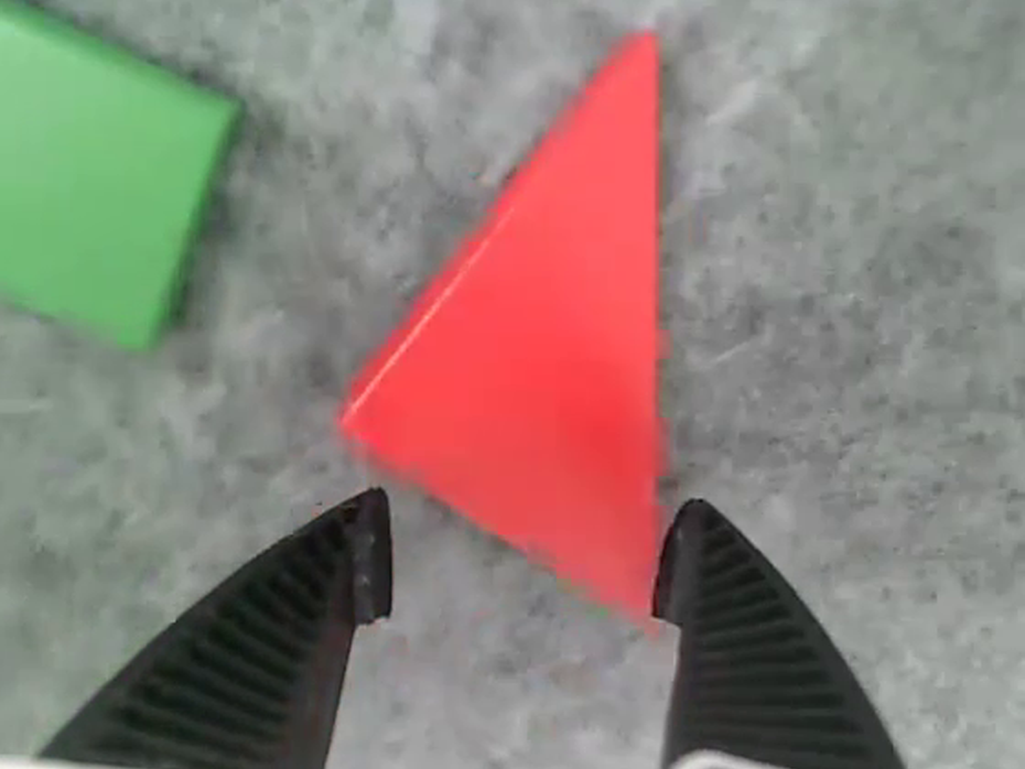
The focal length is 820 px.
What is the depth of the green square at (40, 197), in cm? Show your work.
Real size ≈ 3.7 cm
Edge pixels: (2, 295), (102, 45)
Apparent size = √((102 - 2)² + (295 - 45)²) = 269 px
Distance from the camera = focal length × real size / apparent size = 820 × 3.7 / 269 = 11.3 cm
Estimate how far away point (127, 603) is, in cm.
14.7
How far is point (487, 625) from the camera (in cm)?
15.7
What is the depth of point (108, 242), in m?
0.114
